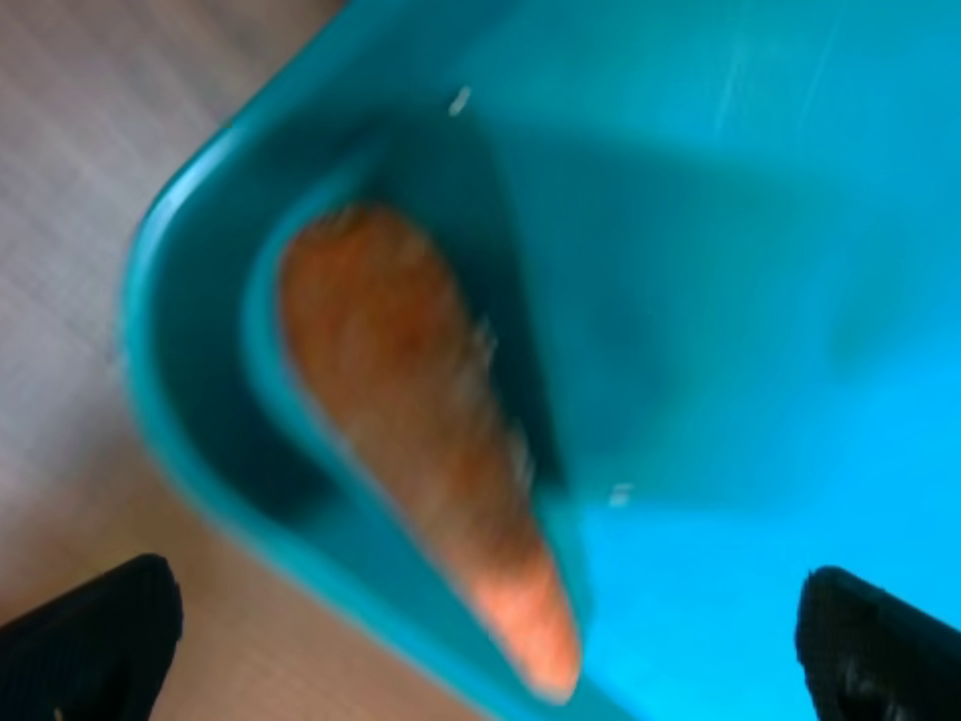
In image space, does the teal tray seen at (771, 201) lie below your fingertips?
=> no
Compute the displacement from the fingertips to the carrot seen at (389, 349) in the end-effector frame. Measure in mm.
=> 15 mm to the left, then 30 mm up, then 20 mm forward
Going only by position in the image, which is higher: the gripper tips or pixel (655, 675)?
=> the gripper tips
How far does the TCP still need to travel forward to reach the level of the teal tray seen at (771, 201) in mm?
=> approximately 37 mm
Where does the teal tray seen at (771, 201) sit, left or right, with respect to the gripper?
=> right
